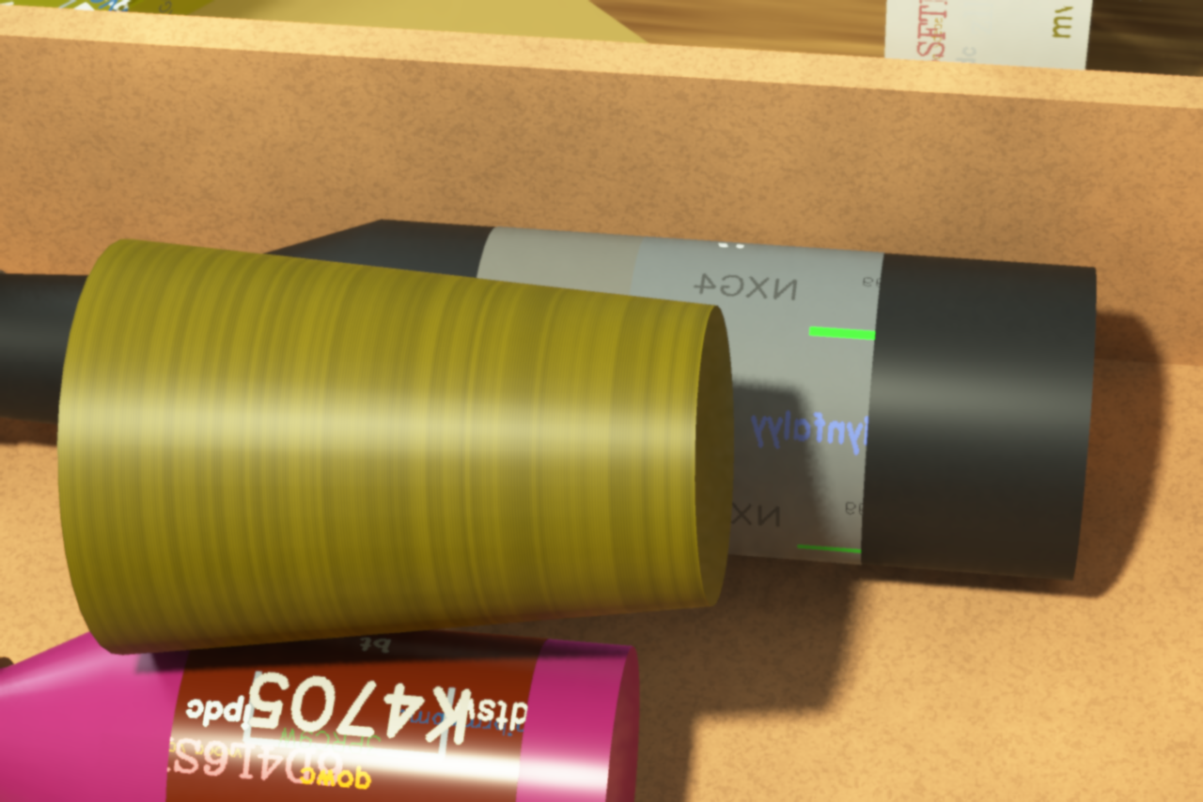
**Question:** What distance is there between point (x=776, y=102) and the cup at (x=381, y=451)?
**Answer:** 14.6 cm

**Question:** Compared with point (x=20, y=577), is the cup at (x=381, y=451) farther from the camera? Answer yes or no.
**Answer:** no

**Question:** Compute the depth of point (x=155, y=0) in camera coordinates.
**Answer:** 72.8 cm

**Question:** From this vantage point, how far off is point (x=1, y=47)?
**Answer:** 62.5 cm

